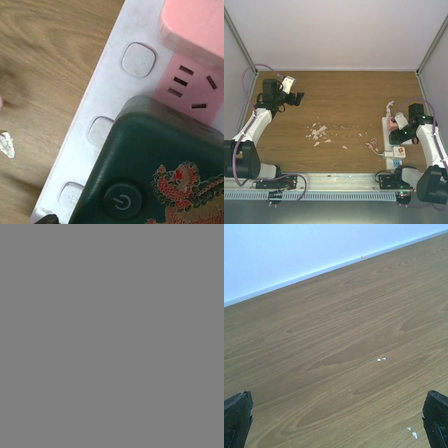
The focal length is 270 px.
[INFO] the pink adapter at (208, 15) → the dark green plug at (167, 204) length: 2 inches.
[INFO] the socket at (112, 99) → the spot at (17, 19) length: 3 inches.
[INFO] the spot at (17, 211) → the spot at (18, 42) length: 4 inches.
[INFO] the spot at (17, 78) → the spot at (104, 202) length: 5 inches.
